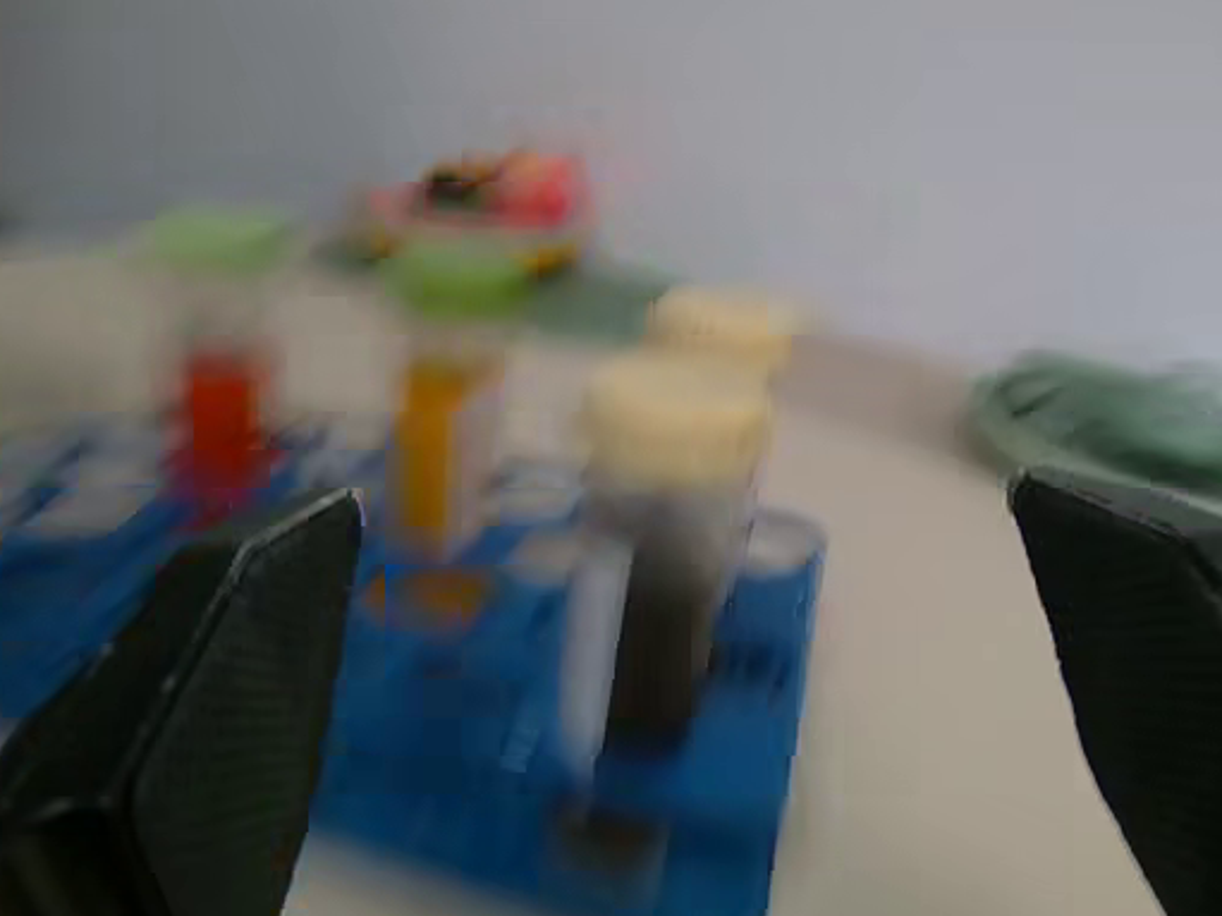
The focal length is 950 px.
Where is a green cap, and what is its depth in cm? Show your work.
Location: (441, 281)
Opposite edges: (388, 279), (527, 279)
Apparent size = 527 − 388 = 139 px
True size ≈ 3.3 cm
Depth = focal length × true size / apparent size = 950 × 3.3 / 139 = 22.6 cm
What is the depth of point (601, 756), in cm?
17.4
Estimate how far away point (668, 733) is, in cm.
17.2
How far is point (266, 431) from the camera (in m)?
0.26
